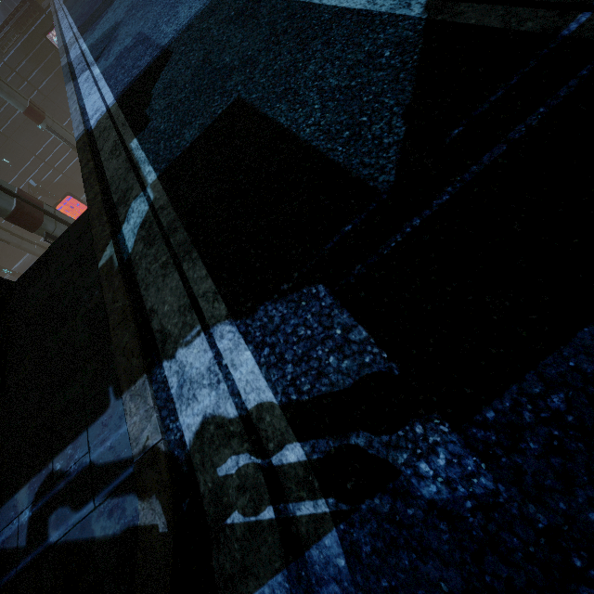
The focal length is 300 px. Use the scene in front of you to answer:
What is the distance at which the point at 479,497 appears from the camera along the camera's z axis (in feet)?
3.92

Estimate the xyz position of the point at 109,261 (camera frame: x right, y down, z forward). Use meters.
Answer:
(-2.06, -0.39, 3.28)

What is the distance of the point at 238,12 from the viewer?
4527mm

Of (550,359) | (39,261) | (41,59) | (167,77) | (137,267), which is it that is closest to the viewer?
(550,359)

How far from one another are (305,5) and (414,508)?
16.5 ft

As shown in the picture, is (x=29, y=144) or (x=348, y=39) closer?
(x=348, y=39)

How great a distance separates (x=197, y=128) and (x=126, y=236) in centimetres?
156

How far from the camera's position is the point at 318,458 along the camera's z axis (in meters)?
1.53

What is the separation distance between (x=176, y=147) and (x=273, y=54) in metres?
1.58

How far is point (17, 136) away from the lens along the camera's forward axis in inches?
1258

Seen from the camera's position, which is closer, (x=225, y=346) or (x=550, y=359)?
(x=550, y=359)

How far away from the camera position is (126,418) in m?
2.23

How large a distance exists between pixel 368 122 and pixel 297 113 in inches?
32.1

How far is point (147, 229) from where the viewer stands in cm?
322

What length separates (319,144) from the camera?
2479 millimetres

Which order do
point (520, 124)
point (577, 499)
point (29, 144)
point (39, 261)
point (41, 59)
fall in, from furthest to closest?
1. point (29, 144)
2. point (41, 59)
3. point (39, 261)
4. point (520, 124)
5. point (577, 499)

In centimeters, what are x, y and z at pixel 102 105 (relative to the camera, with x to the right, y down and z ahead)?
(-389, -383, 594)

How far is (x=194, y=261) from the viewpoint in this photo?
263 cm

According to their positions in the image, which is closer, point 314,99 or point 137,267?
point 314,99

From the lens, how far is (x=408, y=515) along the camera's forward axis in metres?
1.27

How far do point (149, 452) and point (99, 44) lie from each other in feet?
38.2

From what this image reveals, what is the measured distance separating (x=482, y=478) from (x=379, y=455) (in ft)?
1.36

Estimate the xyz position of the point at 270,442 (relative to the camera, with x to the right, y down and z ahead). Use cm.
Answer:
(-15, 82, 168)
